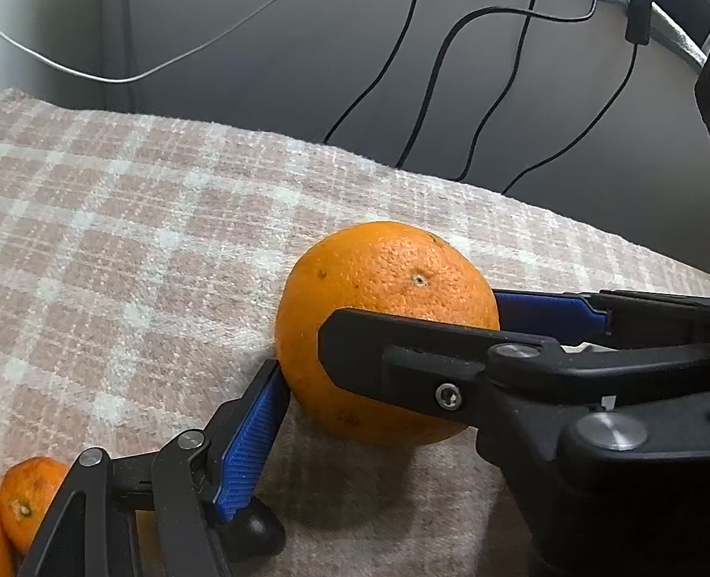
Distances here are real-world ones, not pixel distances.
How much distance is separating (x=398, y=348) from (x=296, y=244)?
105mm

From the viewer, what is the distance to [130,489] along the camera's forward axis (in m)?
0.063

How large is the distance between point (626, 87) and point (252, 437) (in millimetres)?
410

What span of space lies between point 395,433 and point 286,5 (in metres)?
0.318

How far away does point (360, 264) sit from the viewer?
0.101m

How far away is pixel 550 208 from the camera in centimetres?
40.8

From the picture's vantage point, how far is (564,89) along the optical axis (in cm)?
27.8

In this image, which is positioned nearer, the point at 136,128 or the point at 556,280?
the point at 136,128

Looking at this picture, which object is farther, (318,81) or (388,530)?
(318,81)

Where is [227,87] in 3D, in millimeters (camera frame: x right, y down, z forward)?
(-129, -191, 312)

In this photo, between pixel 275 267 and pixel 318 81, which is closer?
pixel 275 267

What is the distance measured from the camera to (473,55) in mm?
267

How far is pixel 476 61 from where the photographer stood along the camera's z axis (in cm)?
27.3

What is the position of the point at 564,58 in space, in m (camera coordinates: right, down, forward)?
(0.185, -0.208, 0.251)

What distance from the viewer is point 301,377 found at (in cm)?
10.1

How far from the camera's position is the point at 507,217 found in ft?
0.731

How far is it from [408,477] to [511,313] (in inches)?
2.85
